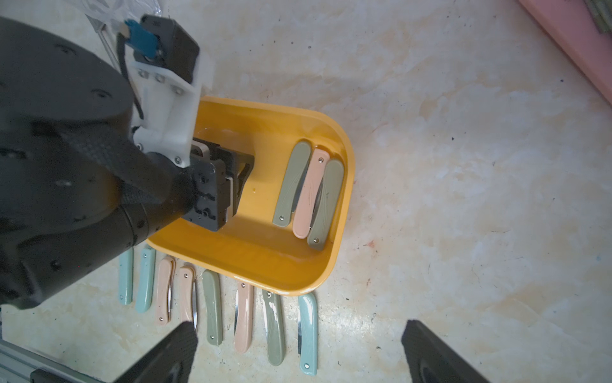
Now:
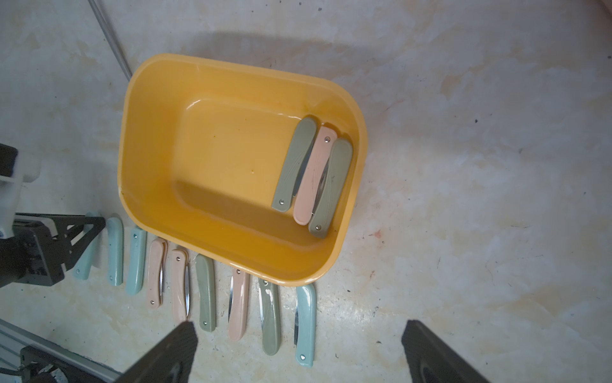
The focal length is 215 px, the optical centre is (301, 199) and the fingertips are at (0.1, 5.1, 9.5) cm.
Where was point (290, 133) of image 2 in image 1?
[287, 156]
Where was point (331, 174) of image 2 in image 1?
[326, 191]
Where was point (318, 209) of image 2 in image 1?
[315, 223]
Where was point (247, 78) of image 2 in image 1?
[247, 111]
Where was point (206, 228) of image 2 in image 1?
[212, 245]
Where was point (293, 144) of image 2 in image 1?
[290, 165]
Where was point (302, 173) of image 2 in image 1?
[299, 191]
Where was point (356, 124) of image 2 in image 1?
[344, 147]
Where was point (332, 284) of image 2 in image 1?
[332, 293]
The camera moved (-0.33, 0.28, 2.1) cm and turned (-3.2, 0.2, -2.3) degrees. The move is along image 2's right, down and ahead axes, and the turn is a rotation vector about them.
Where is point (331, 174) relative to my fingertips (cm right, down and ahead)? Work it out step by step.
Match in image 1: (326, 191)
Lens distortion: small
Corrected for the turn = (326, 191) rotated by (3.2, -0.2, 2.3) degrees = (326, 180)
Parallax in y = 180 − 174 = 6 px, too small to triangulate
Depth ≈ 21.9 cm
Right of the camera ≈ 3.0 cm
Down from the camera ≈ -2.3 cm
From the fingertips = (right, down, depth) − fingertips = (3.0, -2.3, 21.9) − (0.1, 5.1, 9.5) = (2.9, -7.4, 12.4) cm
Between the fingers? no
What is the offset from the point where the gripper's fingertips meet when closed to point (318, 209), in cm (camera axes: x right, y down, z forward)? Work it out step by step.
Match in image 1: (315, 223)
Lens distortion: small
Corrected for the turn = (315, 223) rotated by (3.2, -0.2, 2.3) degrees = (313, 211)
Parallax in x = 313 − 318 = -5 px, too small to triangulate
Depth ≈ 22.6 cm
Right of the camera = (x − centre x) × depth / focal length = (318 − 301) × 22.6 / 215 = 1.8 cm
Down from the camera = (y − centre y) × depth / focal length = (209 − 199) × 22.6 / 215 = 1.1 cm
From the fingertips = (right, down, depth) − fingertips = (1.8, 1.1, 22.6) − (0.1, 5.1, 9.5) = (1.7, -4.0, 13.1) cm
Between the fingers? no
